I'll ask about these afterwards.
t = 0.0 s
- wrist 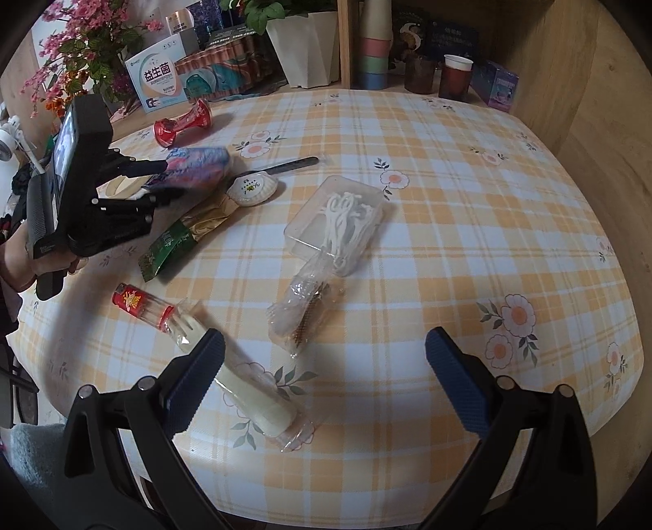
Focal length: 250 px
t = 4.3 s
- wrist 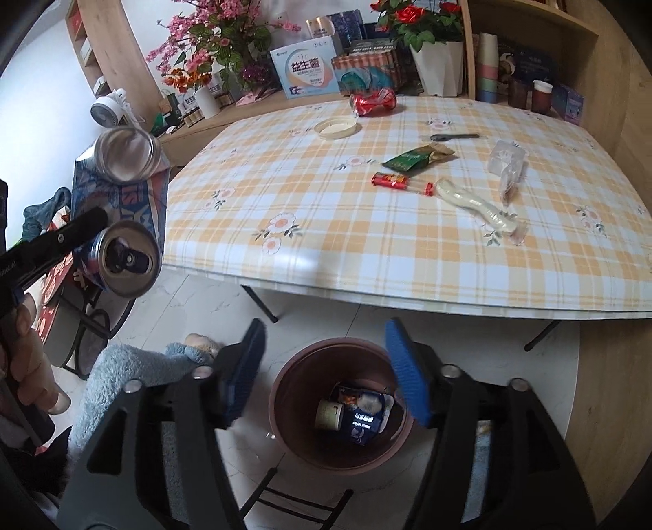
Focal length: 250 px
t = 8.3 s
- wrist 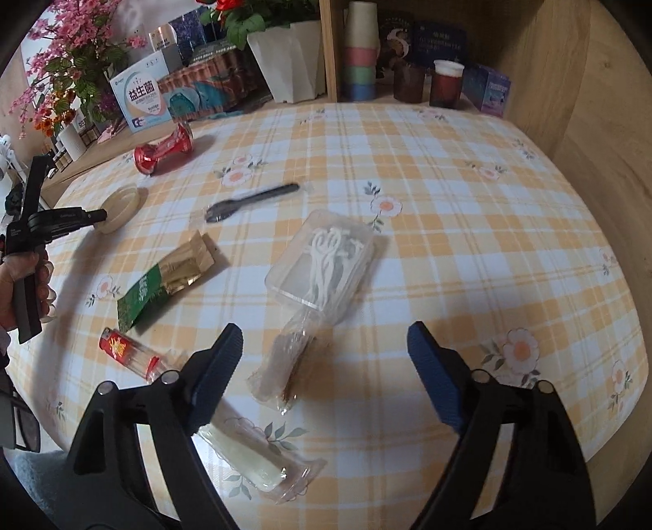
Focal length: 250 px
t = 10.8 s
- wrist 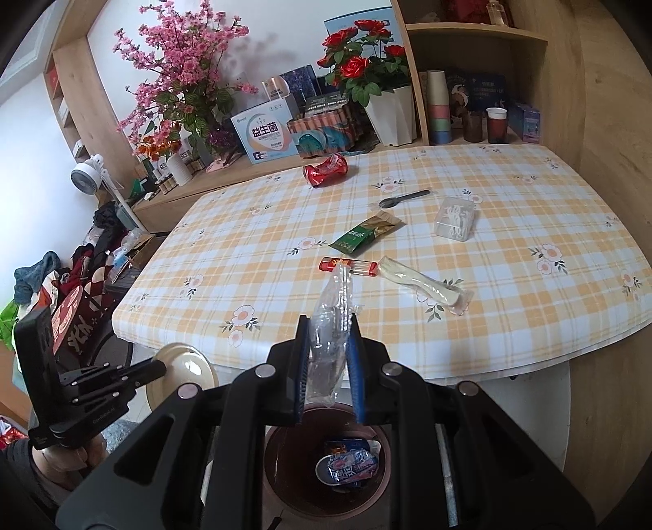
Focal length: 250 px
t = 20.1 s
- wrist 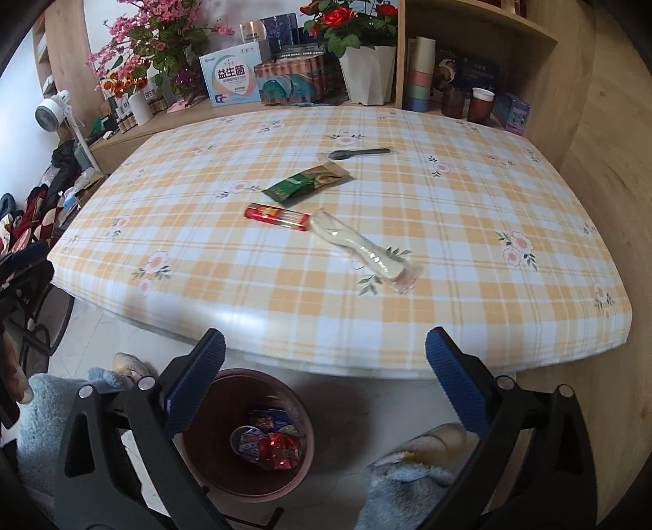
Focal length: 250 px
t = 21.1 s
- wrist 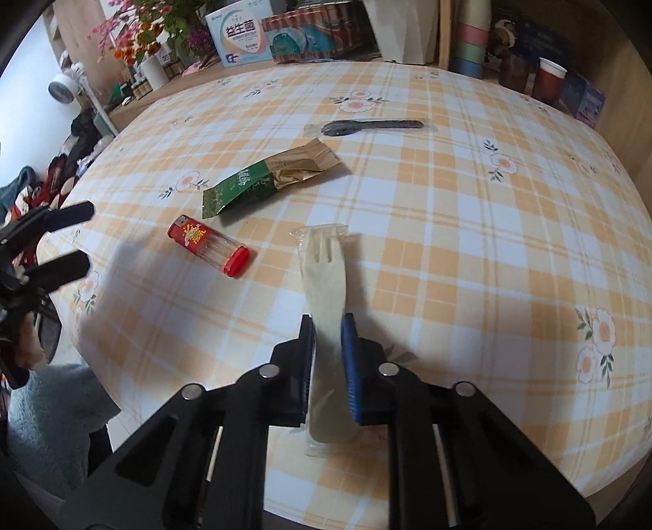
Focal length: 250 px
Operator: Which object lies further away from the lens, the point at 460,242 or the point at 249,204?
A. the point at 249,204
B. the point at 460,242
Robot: A.
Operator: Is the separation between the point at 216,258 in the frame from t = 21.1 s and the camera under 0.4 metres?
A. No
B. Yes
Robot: B.
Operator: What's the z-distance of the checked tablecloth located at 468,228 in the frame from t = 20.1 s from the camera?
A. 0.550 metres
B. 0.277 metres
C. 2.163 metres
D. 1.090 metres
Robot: B.
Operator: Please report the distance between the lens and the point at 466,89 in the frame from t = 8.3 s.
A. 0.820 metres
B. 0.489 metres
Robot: B.
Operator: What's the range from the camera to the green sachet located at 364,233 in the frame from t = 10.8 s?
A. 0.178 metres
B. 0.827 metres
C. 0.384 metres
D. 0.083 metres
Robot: C.
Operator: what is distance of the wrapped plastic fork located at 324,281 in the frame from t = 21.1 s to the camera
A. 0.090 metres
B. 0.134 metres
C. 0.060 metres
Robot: B.
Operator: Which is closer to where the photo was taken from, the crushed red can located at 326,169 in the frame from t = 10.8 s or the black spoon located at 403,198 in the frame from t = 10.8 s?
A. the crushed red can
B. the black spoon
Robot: B.
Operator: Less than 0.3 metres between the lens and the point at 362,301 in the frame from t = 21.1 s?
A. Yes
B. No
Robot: A.
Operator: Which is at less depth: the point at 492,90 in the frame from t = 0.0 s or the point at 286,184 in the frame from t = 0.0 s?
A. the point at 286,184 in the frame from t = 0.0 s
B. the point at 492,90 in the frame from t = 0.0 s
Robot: A.
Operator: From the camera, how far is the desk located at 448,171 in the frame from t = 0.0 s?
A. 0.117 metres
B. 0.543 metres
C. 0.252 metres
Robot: C.
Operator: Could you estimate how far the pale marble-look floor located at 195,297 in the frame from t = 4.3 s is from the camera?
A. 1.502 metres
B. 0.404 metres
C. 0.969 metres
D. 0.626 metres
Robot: C.
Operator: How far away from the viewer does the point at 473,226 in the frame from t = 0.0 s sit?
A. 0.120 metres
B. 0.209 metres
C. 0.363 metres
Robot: B.
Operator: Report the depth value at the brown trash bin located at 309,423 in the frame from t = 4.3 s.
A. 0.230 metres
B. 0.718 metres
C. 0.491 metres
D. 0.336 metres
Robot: C.
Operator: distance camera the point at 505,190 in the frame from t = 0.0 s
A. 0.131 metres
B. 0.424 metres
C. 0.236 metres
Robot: C.
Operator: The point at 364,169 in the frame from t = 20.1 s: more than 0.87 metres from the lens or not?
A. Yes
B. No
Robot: B.
